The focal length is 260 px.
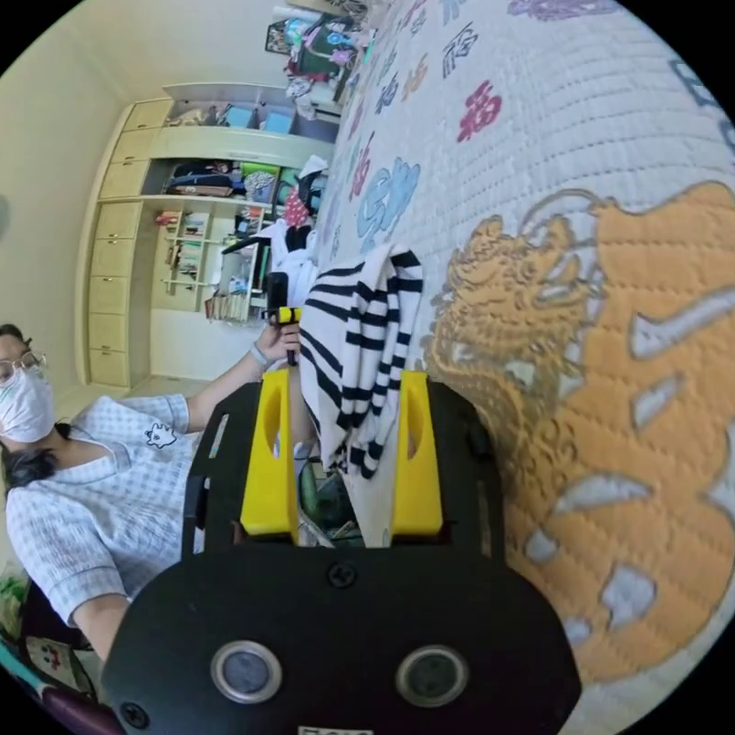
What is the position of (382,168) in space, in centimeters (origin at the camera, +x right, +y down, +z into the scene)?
(2.2, -23.9, 25.7)

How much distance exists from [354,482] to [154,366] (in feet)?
11.774

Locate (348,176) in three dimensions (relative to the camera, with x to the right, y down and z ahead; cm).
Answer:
(-3.3, -40.4, 45.8)

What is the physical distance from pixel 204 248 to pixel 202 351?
1.228m

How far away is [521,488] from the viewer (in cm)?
7.9

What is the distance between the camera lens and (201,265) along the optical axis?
8.001 ft

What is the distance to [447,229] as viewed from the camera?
0.468ft

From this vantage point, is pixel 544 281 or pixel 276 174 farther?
pixel 276 174

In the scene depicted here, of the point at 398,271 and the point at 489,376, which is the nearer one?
the point at 489,376

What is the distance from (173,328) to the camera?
2.545 m

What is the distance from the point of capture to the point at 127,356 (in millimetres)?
2006

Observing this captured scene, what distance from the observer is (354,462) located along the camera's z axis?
21.0 centimetres

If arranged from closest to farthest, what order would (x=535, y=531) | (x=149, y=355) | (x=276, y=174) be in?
(x=535, y=531), (x=276, y=174), (x=149, y=355)

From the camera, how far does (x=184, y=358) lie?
2.682 meters

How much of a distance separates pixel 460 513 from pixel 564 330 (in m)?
0.068

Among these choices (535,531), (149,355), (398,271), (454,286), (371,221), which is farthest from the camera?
(149,355)

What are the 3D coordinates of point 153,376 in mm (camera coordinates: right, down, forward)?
(-2784, 86, 2616)

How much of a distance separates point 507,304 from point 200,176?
10.153ft

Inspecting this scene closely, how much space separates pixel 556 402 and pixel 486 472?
0.112 ft

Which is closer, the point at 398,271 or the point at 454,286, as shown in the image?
the point at 454,286

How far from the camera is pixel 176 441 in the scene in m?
0.413

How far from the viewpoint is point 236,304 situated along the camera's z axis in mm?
2349

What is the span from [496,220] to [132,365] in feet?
11.096
